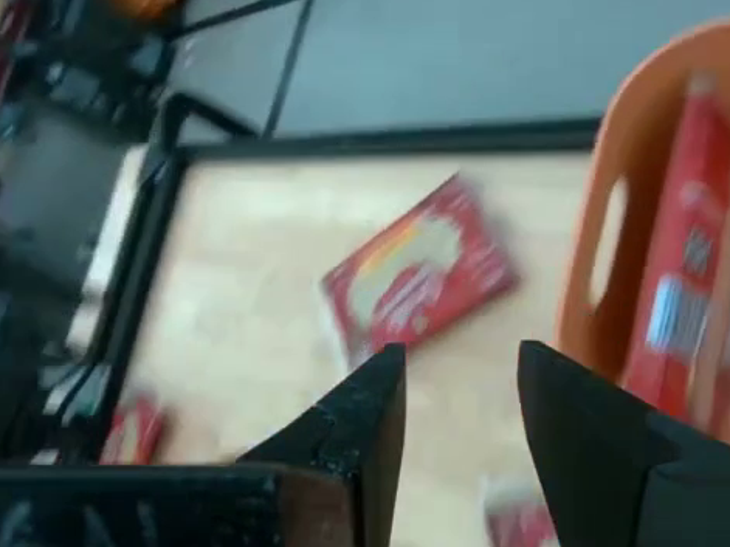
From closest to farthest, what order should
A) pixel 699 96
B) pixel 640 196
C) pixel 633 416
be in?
pixel 633 416 → pixel 699 96 → pixel 640 196

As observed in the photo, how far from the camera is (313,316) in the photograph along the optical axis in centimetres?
46.5

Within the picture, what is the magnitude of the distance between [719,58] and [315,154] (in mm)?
368

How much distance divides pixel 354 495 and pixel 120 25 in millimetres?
3106

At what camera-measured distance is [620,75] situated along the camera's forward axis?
46.99 inches

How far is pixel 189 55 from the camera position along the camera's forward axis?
264.2 cm

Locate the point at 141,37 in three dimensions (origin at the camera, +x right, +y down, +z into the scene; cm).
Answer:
(-115.3, -122.6, 271.0)

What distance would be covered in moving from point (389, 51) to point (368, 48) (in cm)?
11.1

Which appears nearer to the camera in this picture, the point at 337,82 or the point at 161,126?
the point at 161,126

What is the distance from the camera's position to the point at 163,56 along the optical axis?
9.100 ft

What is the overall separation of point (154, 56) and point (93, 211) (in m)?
0.896

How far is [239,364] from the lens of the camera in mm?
514

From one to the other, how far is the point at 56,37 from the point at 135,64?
0.342 meters

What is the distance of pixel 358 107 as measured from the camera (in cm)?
177.2

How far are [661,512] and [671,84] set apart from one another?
227 millimetres

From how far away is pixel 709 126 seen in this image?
210 mm

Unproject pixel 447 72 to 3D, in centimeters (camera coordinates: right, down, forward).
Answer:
(26.1, -63.5, 156.2)

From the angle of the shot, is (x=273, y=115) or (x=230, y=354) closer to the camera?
(x=230, y=354)

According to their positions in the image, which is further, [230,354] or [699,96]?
[230,354]

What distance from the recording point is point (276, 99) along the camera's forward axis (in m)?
2.072

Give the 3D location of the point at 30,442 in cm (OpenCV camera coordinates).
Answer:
(-37.4, 19.0, 59.3)

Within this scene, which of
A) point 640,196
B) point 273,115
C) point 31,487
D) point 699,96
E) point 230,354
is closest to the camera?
point 31,487

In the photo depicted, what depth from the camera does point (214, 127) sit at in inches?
26.88
